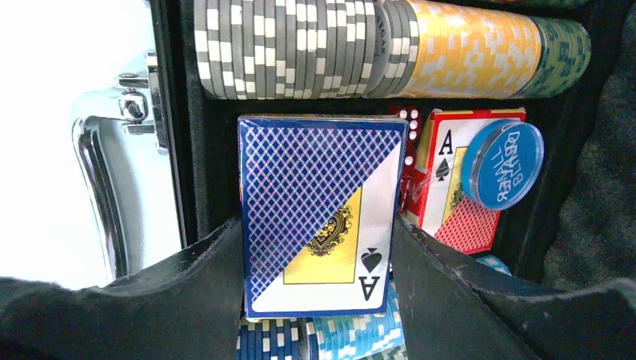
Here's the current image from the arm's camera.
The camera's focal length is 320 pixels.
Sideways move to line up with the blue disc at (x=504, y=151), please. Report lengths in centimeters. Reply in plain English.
Around 10 cm to the right.
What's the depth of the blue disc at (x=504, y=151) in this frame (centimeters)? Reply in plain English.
17 cm, roughly.
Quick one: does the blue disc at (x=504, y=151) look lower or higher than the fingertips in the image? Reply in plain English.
The blue disc at (x=504, y=151) is higher in the image.
